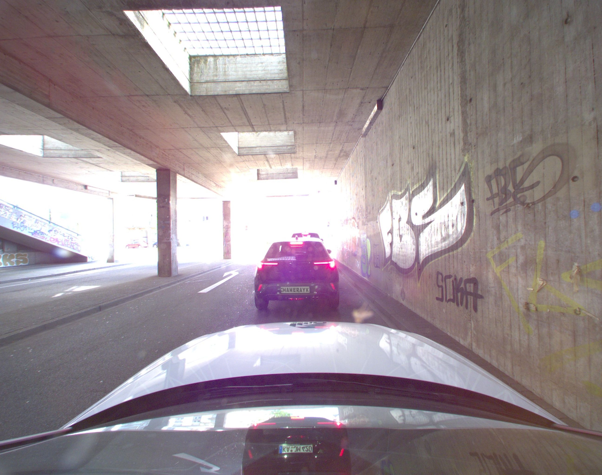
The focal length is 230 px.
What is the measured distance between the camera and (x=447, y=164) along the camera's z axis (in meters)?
3.20

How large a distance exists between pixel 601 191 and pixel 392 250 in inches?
147

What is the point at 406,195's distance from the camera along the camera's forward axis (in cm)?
452

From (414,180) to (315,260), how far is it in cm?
235

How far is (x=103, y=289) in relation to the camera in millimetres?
6517

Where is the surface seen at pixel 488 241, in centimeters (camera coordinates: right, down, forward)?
(205, 5, 252)

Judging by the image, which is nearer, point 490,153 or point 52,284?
point 490,153

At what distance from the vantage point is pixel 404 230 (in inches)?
180

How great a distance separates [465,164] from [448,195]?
0.50m

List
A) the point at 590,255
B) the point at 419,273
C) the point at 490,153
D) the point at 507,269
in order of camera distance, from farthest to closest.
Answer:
1. the point at 419,273
2. the point at 490,153
3. the point at 507,269
4. the point at 590,255

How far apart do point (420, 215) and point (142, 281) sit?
8.56m

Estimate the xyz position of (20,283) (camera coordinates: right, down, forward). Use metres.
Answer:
(-11.17, 1.83, 8.83)

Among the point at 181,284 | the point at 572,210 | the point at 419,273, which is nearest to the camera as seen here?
the point at 572,210

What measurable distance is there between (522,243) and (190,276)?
9354 millimetres

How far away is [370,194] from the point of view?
6.81m

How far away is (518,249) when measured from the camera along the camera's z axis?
2.17m

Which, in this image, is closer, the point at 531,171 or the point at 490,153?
the point at 531,171

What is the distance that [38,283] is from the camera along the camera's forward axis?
849 cm

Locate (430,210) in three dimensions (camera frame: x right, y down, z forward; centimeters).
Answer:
(201, -42, 361)

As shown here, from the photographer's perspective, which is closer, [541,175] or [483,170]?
[541,175]

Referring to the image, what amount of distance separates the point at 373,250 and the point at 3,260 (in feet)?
65.0

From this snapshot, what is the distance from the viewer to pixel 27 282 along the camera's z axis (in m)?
8.93

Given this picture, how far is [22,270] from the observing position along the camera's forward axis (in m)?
11.7
